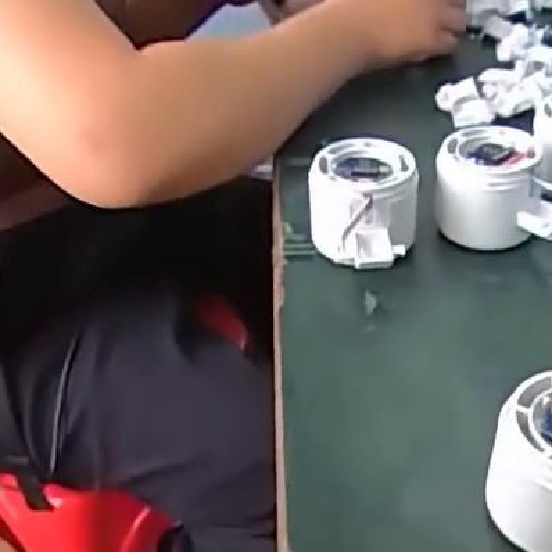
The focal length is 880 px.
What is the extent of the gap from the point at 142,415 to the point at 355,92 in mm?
299

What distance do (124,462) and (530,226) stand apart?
369 mm

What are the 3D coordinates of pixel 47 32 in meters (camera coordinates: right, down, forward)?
(-0.126, -0.135, 0.513)

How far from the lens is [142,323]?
28.13 inches

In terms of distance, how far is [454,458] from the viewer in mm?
497

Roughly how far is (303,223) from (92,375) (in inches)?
10.95

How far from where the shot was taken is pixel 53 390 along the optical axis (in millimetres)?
713

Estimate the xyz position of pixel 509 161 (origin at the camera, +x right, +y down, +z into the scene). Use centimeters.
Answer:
(12.7, -6.2, 47.3)

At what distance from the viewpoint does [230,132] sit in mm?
547

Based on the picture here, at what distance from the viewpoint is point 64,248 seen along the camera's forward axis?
0.735 metres

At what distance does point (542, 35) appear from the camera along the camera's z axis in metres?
0.713

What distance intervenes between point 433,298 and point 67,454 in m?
0.369

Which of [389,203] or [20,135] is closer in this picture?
[389,203]

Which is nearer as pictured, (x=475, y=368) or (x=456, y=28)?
(x=475, y=368)

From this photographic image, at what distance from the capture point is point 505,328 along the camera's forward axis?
1.514ft

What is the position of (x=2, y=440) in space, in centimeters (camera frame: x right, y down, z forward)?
(-21.2, 12.9, 69.5)

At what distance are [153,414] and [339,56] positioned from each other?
31.0cm

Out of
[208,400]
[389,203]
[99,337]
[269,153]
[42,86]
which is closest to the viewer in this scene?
[389,203]

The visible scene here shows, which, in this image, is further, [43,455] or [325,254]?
[43,455]

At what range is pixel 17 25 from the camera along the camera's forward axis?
512 millimetres

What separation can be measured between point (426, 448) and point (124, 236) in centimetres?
35.2

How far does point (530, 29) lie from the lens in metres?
0.712

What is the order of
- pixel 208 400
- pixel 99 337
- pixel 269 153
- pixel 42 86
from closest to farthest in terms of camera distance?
pixel 42 86 → pixel 269 153 → pixel 208 400 → pixel 99 337
